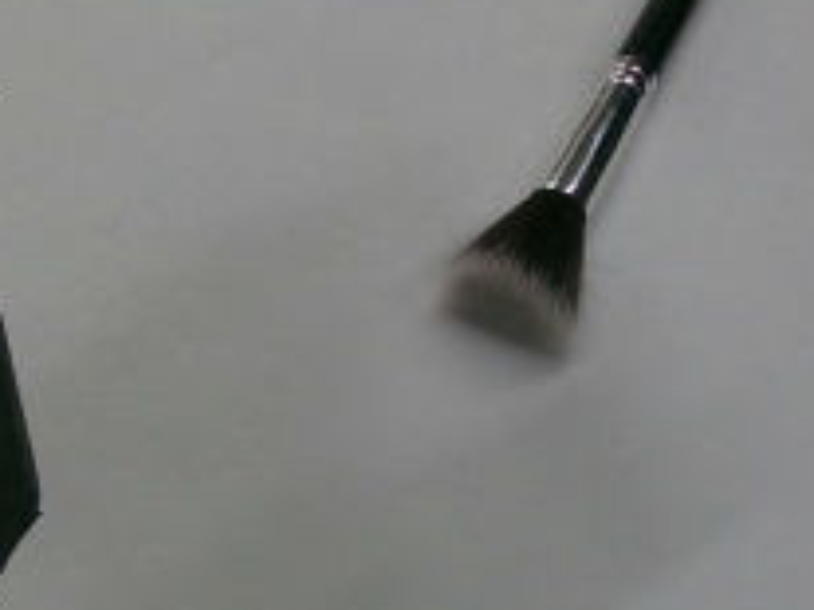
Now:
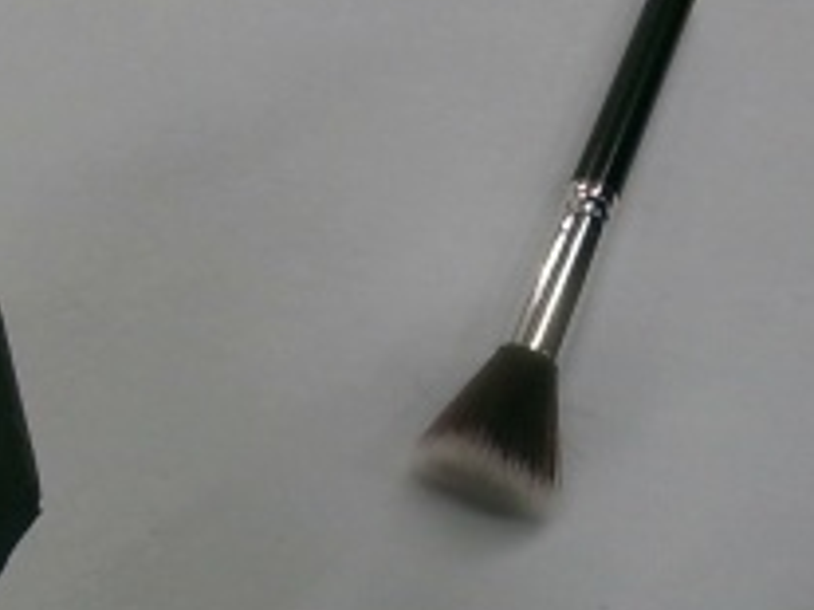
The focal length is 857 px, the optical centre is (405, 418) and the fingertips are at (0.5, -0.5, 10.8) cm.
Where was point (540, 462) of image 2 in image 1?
[562, 281]
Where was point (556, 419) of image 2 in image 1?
[581, 265]
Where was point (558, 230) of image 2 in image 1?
[596, 97]
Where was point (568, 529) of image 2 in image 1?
[588, 368]
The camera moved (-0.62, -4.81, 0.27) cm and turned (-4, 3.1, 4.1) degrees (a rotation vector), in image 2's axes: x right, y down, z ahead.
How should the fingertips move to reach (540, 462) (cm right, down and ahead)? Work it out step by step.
Match in image 1: (562, 281)
Lens distortion: small
With the camera's turn undone = (562, 281) rotated by (4, -3.1, -4.1) degrees = (504, 211)
Disparity in y = 211 - 462 = -251 px
Pixels from centre = 211 - 418 = -207 px
Depth = (focal length × move down - pixels from centre × move ahead) / disparity = (857 × (-4.81) - (-207) × 0.27) / (-251) = (-4122.17 - (-55.89)) / (-251) = -4066.28 / (-251) = 16.2 cm
Right of the camera = (x - centre x) × depth / focal length = (540 - 405) × 16.2 / 857 = 2.6 cm
Down from the camera = (y - centre y) × depth / focal length = (462 - 418) × 16.2 / 857 = 0.8 cm
Offset = (right, down, depth) - fingertips = (2.6, 0.8, 16.2) - (0.5, -0.5, 10.8) = (2.1, 1.3, 5.4) cm
Between the fingers? no
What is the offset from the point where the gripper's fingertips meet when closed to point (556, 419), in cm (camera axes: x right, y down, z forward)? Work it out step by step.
Match in image 1: (581, 265)
Lens distortion: small
With the camera's turn undone = (581, 265) rotated by (4, -3.1, -4.1) degrees = (522, 193)
Disparity in y = 193 - 419 = -226 px
Pixels from centre = 193 - 418 = -225 px
Depth = (focal length × move down - pixels from centre × move ahead) / disparity = (857 × (-4.81) - (-225) × 0.27) / (-226) = (-4122.17 - (-60.75)) / (-226) = -4061.42 / (-226) = 18.0 cm
Right of the camera = (x - centre x) × depth / focal length = (556 - 405) × 18.0 / 857 = 3.2 cm
Down from the camera = (y - centre y) × depth / focal length = (419 - 418) × 18.0 / 857 = 0.0 cm
Offset = (right, down, depth) - fingertips = (3.2, 0.0, 18.0) - (0.5, -0.5, 10.8) = (2.7, 0.5, 7.2) cm
Between the fingers? no
